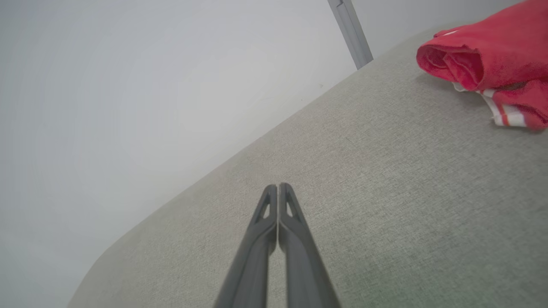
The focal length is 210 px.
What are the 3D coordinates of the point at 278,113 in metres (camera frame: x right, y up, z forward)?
(0.012, 0.120, 0.626)

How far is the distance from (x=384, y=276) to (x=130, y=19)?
0.633 metres

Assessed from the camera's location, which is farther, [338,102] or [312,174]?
[338,102]

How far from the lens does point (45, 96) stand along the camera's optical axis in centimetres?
46.7

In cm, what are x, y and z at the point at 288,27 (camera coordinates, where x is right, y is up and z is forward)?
(3.8, 32.6, 53.3)

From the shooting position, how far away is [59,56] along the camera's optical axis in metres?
0.441

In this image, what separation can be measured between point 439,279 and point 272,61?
0.553 meters

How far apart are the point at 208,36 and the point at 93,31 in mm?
245

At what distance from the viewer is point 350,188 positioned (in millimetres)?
208

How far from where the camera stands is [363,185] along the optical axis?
0.202 m

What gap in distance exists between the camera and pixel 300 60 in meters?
0.574

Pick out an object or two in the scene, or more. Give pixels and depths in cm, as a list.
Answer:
- garment [492, 55]: 16.0 cm

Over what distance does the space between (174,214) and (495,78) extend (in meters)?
0.513

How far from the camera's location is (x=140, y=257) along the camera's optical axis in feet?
1.323

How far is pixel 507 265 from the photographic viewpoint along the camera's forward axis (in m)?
0.114

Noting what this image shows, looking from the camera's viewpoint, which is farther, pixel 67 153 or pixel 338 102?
pixel 67 153

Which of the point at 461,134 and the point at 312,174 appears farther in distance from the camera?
the point at 312,174

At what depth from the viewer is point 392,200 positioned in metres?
0.176
